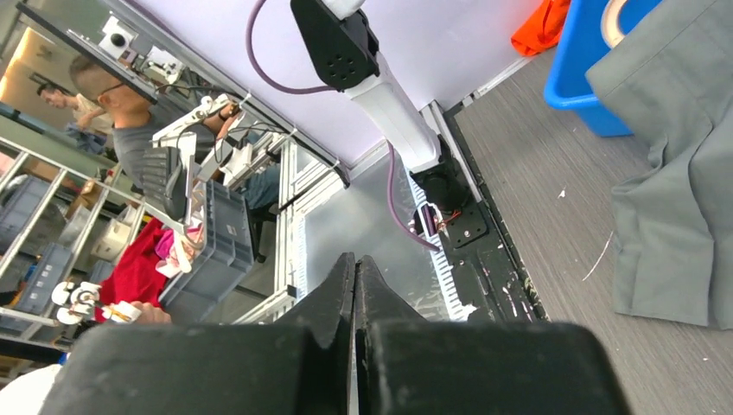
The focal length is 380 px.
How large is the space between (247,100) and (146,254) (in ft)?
2.433

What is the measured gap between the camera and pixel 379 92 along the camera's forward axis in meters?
0.485

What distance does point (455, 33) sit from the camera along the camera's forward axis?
0.795 m

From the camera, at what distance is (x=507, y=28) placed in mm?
799

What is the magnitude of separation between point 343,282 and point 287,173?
3.983 feet

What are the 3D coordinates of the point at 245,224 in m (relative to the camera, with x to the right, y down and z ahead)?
(-0.409, 0.042, 1.307)

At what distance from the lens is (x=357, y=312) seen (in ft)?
0.280

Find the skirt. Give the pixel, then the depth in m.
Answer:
(683, 216), 0.457 m

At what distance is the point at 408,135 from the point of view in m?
0.550

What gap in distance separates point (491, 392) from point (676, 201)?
0.574 m

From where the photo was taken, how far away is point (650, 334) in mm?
433

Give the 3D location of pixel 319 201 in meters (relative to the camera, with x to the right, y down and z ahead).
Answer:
(-0.120, -0.032, 1.053)

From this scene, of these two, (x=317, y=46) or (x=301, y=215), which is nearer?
(x=317, y=46)

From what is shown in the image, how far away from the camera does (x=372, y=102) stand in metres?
0.496

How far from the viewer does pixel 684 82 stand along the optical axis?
15.93 inches

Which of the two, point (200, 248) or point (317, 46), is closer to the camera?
point (317, 46)

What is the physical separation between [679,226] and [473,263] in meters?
0.279

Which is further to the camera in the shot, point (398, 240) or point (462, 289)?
point (398, 240)
